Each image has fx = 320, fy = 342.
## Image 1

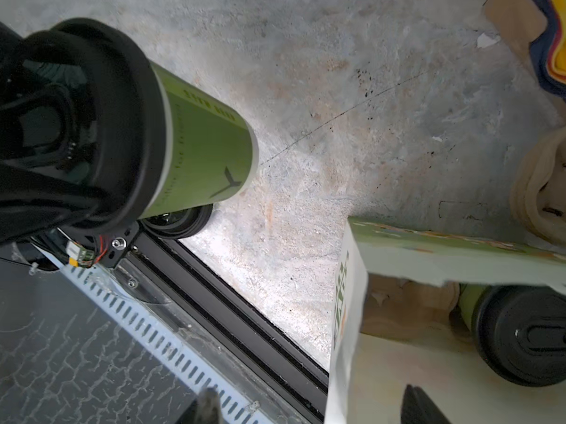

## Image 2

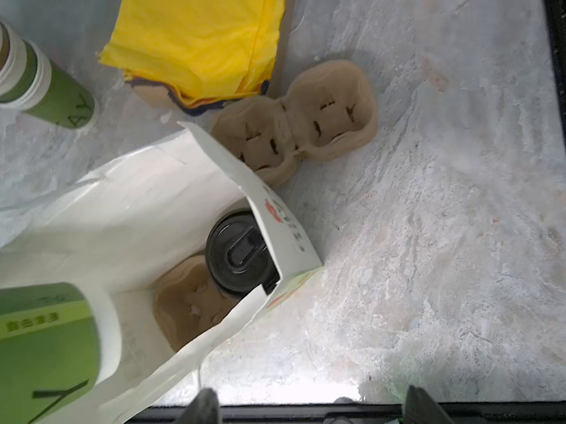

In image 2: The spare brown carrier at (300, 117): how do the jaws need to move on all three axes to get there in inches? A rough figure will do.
left 0 in; up 1 in; forward 14 in
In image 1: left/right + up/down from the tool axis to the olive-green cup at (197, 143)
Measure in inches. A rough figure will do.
left 2 in; up 2 in
